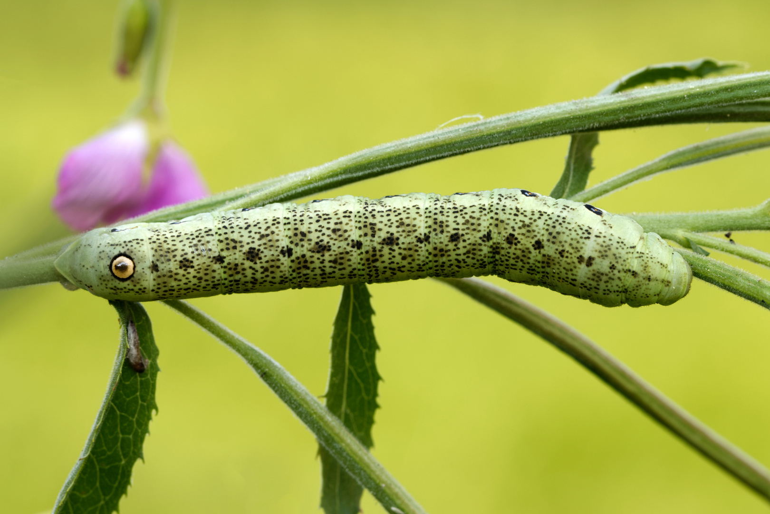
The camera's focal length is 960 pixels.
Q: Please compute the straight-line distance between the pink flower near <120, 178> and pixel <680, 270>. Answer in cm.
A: ~6 cm
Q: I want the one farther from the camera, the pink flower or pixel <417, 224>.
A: Probably the pink flower.
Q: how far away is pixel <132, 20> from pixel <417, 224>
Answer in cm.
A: About 5 cm.
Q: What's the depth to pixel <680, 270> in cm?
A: 8 cm or so.
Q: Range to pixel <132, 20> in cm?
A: About 11 cm from the camera.
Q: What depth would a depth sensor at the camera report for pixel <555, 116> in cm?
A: About 8 cm from the camera.
